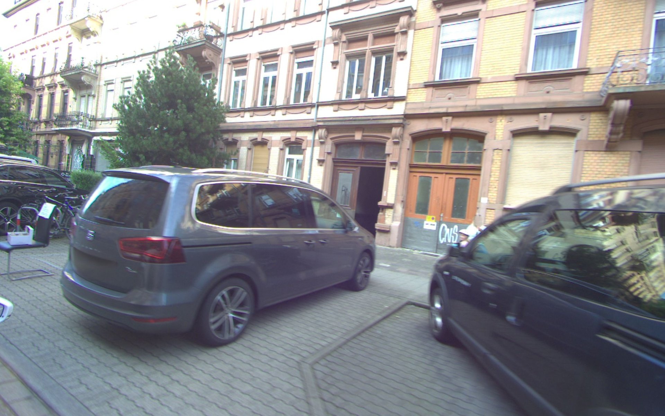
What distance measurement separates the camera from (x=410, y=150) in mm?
11867

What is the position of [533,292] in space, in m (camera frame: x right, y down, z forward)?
(1.34, 0.49, 2.31)

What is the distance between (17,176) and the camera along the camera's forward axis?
7.91m

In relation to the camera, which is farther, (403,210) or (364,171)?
(364,171)

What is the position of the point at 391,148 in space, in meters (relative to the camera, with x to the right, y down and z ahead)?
(2.01, -2.32, 11.97)

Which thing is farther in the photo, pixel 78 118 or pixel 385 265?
pixel 78 118

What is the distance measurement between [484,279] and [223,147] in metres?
15.7

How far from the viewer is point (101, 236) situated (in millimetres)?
3035

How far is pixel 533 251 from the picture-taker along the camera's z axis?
2452 mm

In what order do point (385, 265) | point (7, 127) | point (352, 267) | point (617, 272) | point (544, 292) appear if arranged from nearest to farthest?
point (617, 272) → point (544, 292) → point (352, 267) → point (385, 265) → point (7, 127)

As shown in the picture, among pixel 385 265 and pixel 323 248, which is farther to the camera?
pixel 385 265

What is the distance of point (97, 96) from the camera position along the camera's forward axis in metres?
23.2

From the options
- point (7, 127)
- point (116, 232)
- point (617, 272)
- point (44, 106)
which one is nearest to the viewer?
point (617, 272)

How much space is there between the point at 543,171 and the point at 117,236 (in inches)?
418

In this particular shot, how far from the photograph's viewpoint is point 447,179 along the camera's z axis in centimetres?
1136

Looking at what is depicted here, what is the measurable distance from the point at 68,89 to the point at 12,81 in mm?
3406

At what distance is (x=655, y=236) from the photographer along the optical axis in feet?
5.25

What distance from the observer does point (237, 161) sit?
1619cm

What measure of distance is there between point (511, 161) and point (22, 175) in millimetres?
13052

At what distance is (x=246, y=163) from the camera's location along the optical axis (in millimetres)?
15803

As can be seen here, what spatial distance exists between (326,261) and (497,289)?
7.83ft

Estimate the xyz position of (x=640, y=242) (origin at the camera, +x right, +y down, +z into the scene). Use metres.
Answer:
(1.54, 0.12, 1.71)

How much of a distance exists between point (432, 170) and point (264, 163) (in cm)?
767
